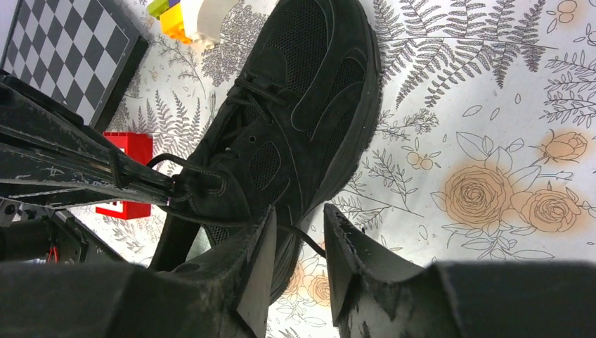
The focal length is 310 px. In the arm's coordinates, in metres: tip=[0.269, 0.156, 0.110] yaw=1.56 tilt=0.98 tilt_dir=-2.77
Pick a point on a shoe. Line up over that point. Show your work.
Shoe: pixel (276, 155)
Spot straight below the gripper: (365, 195)
Error right in the image ≈ -0.037 m
Error up in the image ≈ 0.030 m
Image right, in the arm's axes = (cos(yaw), sin(yaw)) = (cos(1.56), sin(1.56)) = (0.011, 1.000)
Image up, in the arm's axes = (-sin(yaw), cos(yaw)) = (-1.000, 0.011)
Move = error right * image right + error up * image up = -0.037 * (0.011, 1.000) + 0.030 * (-1.000, 0.011) = (-0.030, -0.037) m
Goal = tip + move = (0.269, 0.156) + (-0.030, -0.037) = (0.239, 0.119) m
Length of the move = sqrt((-0.030)^2 + (-0.037)^2) = 0.048 m
Lined up before the move (within 0.02 m)? 0.048 >= 0.02, so no
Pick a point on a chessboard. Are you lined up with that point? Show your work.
Chessboard: pixel (77, 46)
Spot straight below the gripper: (365, 195)
Error right in the image ≈ -0.392 m
Error up in the image ≈ 0.194 m
Image right, in the arm's axes = (cos(yaw), sin(yaw)) = (cos(1.56), sin(1.56)) = (0.011, 1.000)
Image up, in the arm's axes = (-sin(yaw), cos(yaw)) = (-1.000, 0.011)
Move = error right * image right + error up * image up = -0.392 * (0.011, 1.000) + 0.194 * (-1.000, 0.011) = (-0.198, -0.390) m
Goal = tip + move = (0.269, 0.156) + (-0.198, -0.390) = (0.071, -0.234) m
Length of the move = sqrt((-0.198)^2 + (-0.390)^2) = 0.437 m
Lined up (within 0.02 m)? 0.437 >= 0.02, so no
